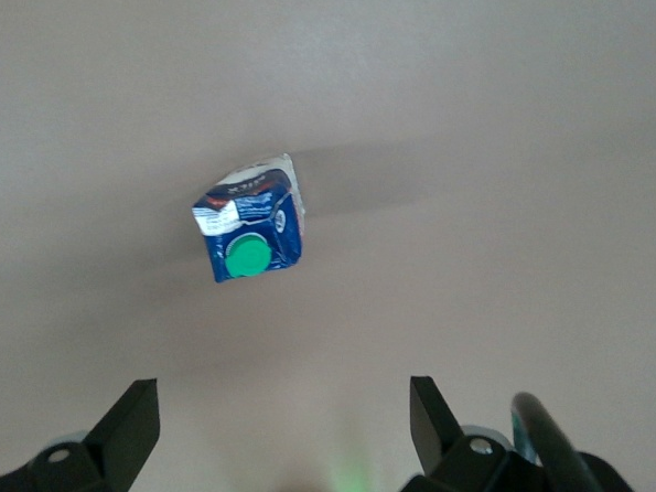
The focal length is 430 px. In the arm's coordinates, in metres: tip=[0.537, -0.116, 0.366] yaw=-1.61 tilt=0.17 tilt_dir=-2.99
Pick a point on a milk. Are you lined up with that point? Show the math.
Milk: pixel (251, 235)
Spot straight below the gripper: (289, 237)
Error right in the image ≈ -0.027 m
Error up in the image ≈ 0.009 m
Image right, in the arm's axes = (cos(yaw), sin(yaw)) = (cos(-1.61), sin(-1.61)) = (-0.039, -0.999)
Image up, in the arm's axes = (-sin(yaw), cos(yaw)) = (0.999, -0.039)
Move = error right * image right + error up * image up = -0.027 * (-0.039, -0.999) + 0.009 * (0.999, -0.039) = (0.010, 0.027) m
New position = tip + move = (0.537, -0.116) + (0.010, 0.027) = (0.547, -0.089) m
Length of the move = sqrt(0.010^2 + 0.027^2) = 0.029 m
Lined up (within 0.02 m)? 0.029 >= 0.02, so no
